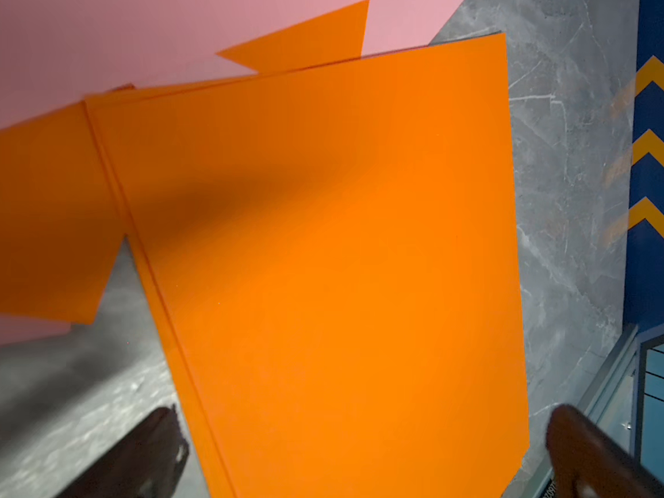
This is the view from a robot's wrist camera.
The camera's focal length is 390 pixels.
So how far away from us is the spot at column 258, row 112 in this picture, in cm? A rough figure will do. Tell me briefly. Close to 13 centimeters.
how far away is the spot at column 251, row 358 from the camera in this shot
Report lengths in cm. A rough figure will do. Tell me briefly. Estimated at 14 centimeters.
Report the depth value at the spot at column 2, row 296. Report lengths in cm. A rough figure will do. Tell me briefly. 10 centimeters or so.
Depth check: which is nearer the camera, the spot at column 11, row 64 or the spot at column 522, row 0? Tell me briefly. The spot at column 11, row 64, I think.
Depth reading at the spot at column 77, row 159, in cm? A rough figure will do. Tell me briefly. I'd estimate 10 centimeters.
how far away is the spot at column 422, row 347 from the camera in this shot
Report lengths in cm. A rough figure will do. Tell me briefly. Looks like 21 centimeters.
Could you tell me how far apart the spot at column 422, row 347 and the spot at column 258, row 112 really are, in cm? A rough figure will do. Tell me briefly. It's about 14 centimeters.
